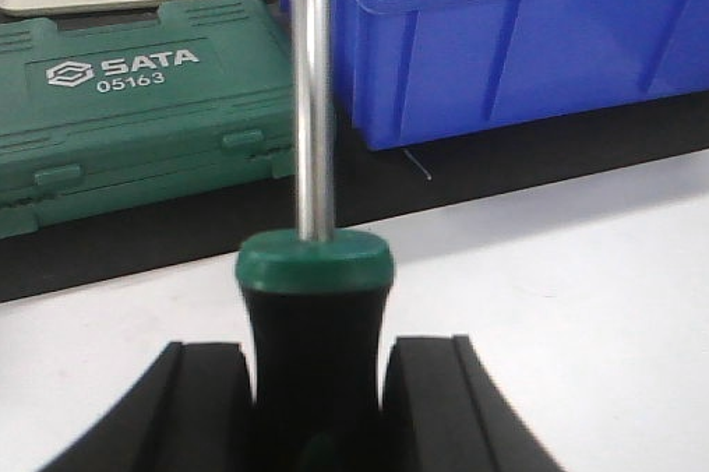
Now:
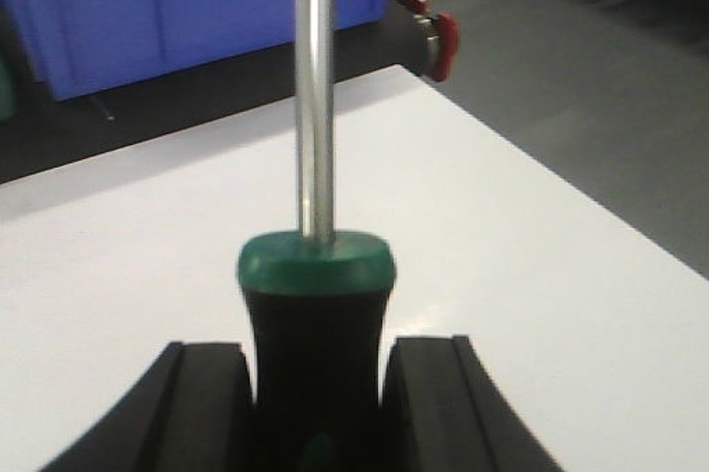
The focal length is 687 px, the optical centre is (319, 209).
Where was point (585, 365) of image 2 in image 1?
out of view
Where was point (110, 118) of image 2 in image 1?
[428, 176]
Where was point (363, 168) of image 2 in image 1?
out of view
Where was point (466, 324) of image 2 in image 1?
out of view
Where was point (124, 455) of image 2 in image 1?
on the gripper
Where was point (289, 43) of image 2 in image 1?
[616, 108]
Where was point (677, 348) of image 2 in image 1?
out of view
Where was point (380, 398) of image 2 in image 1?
on the gripper
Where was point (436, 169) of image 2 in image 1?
out of view
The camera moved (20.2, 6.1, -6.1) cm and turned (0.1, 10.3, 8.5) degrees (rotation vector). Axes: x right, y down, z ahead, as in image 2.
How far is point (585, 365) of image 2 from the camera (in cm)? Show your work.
Match in image 1: out of view, so can't triangulate
Depth by eye ~ 55.6 cm
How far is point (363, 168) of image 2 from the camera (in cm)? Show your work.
Match in image 1: out of view, so can't triangulate
Depth by eye ~ 74.8 cm
